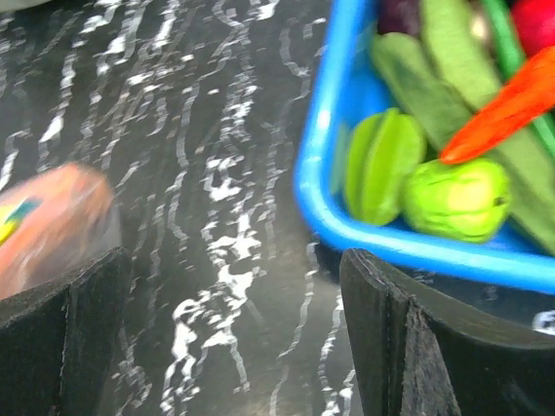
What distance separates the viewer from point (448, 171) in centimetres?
28.8

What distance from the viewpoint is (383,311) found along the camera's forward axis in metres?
0.10

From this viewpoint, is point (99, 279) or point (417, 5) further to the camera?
point (417, 5)

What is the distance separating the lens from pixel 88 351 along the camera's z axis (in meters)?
0.11

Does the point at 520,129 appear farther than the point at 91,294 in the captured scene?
Yes

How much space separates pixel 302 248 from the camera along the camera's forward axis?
0.37 meters

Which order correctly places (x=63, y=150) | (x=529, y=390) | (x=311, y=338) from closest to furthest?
(x=529, y=390)
(x=311, y=338)
(x=63, y=150)

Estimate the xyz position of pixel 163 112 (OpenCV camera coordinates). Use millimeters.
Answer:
(-113, -94, 410)

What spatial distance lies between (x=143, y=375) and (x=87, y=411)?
0.27 m

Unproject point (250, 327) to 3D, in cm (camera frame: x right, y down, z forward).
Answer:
(-2.3, 10.1, 35.6)

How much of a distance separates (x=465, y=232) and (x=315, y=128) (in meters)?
0.12

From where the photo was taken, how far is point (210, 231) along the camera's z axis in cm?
37.8

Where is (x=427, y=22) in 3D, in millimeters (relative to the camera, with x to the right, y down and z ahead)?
(114, -141, 326)

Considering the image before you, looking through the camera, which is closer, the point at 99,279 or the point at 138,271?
the point at 99,279

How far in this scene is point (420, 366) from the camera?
0.08 meters

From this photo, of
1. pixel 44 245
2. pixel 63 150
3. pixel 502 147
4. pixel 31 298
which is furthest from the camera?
pixel 63 150

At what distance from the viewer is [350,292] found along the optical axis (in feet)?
0.44

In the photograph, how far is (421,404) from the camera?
0.268ft

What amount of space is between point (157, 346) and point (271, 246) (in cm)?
13.1

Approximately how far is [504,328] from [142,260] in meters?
0.34

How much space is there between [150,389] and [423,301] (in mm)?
322

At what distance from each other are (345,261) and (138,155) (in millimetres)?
309

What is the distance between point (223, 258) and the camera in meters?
0.37
